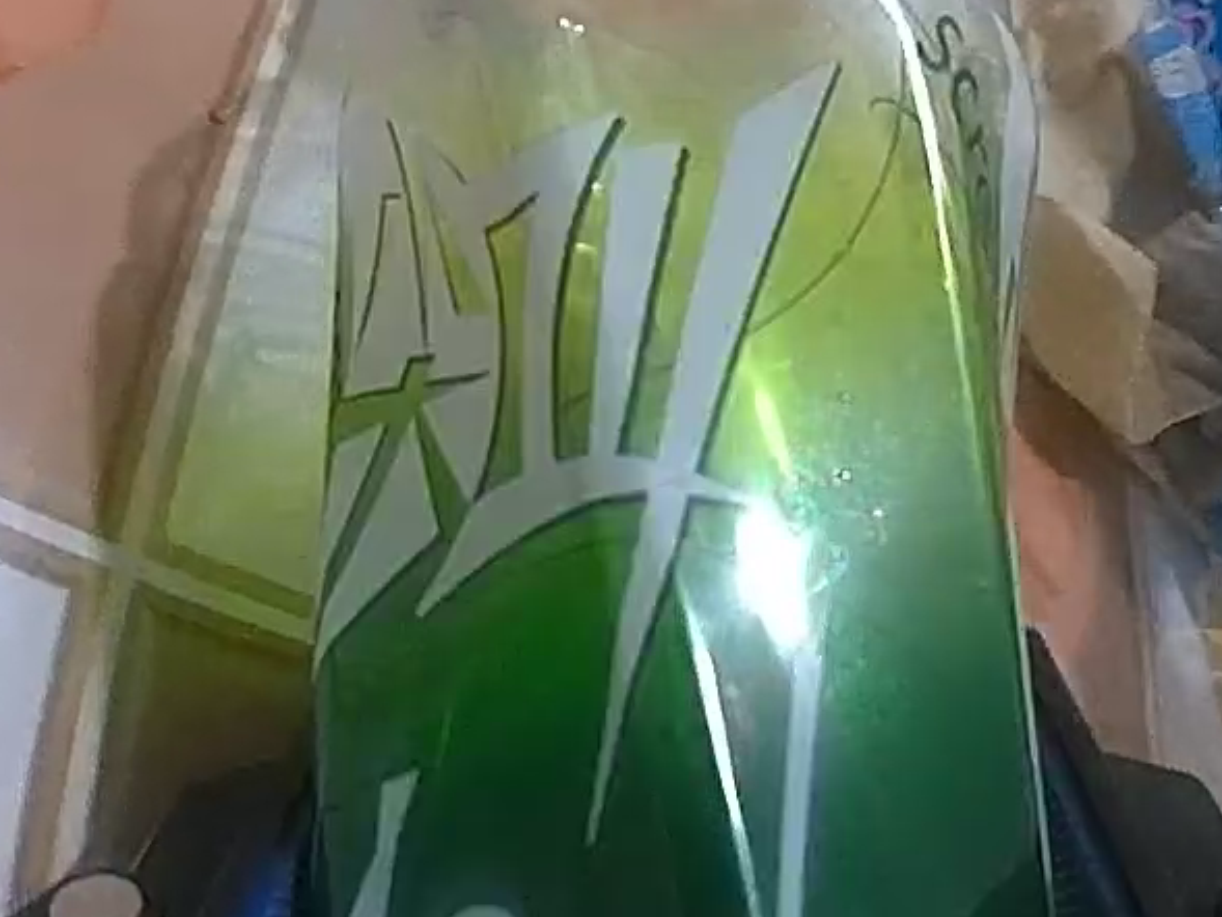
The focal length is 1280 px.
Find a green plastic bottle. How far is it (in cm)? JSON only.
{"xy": [691, 691], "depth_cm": 8.0}
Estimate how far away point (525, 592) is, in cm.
8.4
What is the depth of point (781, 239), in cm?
9.6
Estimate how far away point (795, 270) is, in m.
0.096
